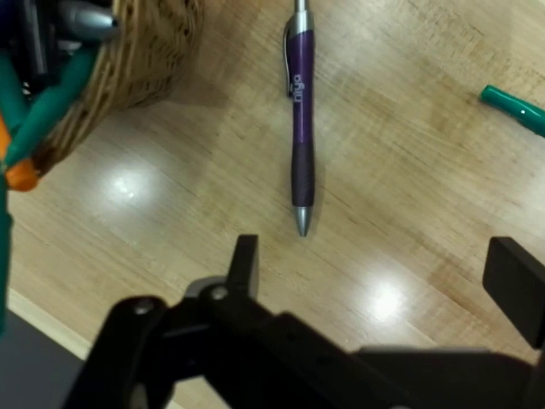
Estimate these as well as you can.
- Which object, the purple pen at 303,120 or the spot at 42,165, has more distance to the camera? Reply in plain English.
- Probably the purple pen at 303,120.
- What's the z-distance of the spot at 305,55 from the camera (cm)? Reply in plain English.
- About 23.0 centimeters.
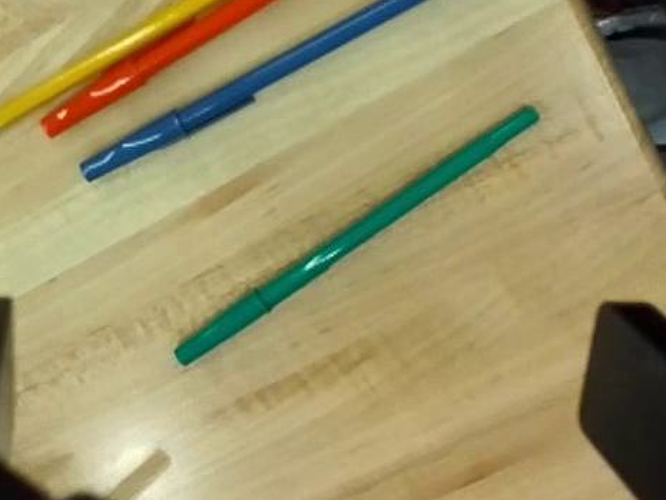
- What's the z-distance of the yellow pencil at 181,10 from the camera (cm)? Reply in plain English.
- About 35.0 centimeters.
